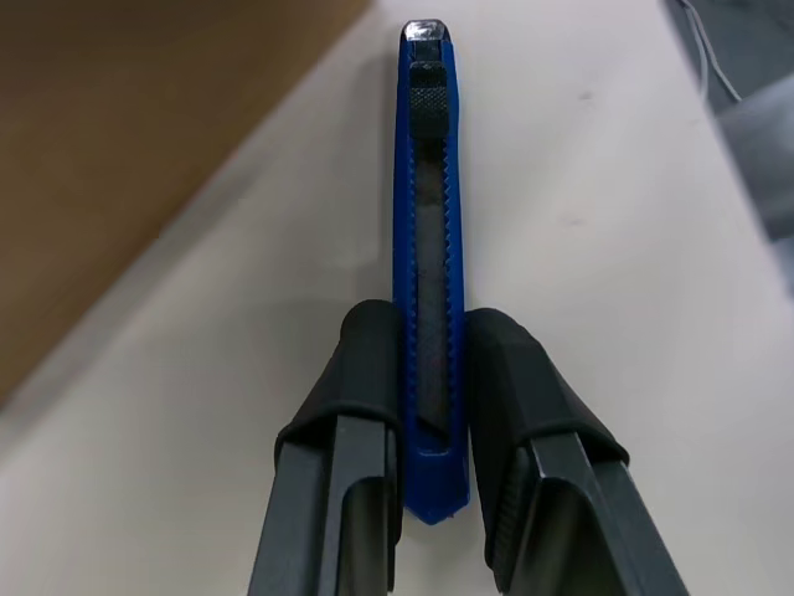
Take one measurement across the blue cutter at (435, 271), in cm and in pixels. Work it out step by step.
Actual size ≈ 1.4 cm
Endpoints: (394, 272), (462, 271)
Size in the image = √((462 - 394)² + (272 - 271)²) = 68 px
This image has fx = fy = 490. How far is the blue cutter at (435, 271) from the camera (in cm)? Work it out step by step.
Distance = focal length × actual size / size in the image = 490 × 1.4 / 68 = 10.1 cm
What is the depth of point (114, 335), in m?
0.108
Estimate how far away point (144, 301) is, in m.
0.110
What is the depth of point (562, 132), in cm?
12.1
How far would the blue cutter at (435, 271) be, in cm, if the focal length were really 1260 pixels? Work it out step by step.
Distance = focal length × actual size / size in the image = 1260 × 1.4 / 68 = 25.9 cm
